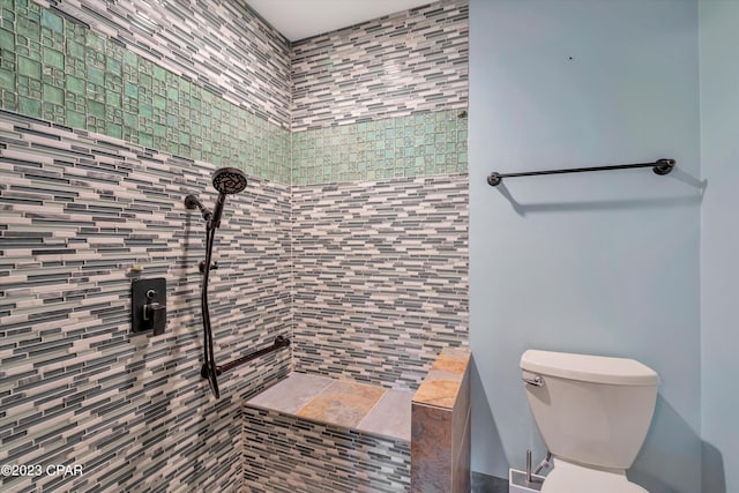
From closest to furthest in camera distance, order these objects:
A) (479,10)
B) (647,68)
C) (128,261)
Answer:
(128,261)
(647,68)
(479,10)

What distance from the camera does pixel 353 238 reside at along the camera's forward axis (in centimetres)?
170

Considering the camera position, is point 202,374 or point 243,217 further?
point 243,217

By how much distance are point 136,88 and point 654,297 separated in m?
2.08

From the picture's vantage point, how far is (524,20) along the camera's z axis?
139 cm

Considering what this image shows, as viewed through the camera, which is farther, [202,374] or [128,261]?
[202,374]

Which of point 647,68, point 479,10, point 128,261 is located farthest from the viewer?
point 479,10

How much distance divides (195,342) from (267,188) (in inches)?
32.8

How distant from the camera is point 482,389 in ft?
4.72

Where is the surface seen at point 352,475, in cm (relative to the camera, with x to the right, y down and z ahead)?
(-7, 93, 124)

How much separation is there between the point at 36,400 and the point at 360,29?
6.54 feet

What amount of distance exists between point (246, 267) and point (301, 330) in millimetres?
539

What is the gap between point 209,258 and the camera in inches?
48.4

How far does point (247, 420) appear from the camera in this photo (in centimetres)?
146

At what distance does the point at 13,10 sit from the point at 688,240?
88.6 inches

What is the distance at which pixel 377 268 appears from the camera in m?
1.66

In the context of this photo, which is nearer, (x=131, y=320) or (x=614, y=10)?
(x=131, y=320)

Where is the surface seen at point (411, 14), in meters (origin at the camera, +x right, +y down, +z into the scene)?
(0.22, -1.19, 1.56)

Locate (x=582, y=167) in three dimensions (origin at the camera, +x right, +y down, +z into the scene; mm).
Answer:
(910, -335, 1305)

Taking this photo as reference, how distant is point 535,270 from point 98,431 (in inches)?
67.1

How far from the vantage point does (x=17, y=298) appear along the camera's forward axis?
2.56 ft

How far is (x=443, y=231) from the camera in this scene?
5.02ft

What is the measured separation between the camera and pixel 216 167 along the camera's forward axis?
4.45 ft
